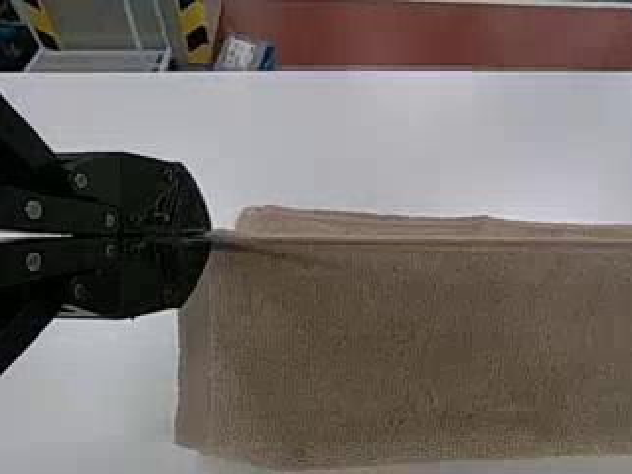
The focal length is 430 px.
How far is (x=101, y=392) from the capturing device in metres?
0.267

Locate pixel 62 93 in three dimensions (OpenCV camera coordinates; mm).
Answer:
(-260, -148, 462)

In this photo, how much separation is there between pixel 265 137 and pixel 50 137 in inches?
7.69

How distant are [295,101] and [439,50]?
2109mm

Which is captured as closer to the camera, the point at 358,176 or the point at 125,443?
the point at 125,443

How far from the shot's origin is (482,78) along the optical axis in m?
0.492

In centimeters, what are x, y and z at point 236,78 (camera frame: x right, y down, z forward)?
(-8.8, -17.7, 48.4)

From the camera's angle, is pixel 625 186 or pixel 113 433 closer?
pixel 113 433

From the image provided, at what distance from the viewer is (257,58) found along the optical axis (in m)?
1.939

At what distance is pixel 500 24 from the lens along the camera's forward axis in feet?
8.173

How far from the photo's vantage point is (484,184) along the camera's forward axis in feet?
1.244

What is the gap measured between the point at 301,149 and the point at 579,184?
26.4 cm

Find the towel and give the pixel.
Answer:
(488,344)

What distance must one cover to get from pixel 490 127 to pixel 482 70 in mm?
1968

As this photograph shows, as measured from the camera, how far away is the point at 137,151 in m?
0.405

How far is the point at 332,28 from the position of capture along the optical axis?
93.95 inches

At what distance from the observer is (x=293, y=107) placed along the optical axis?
451mm
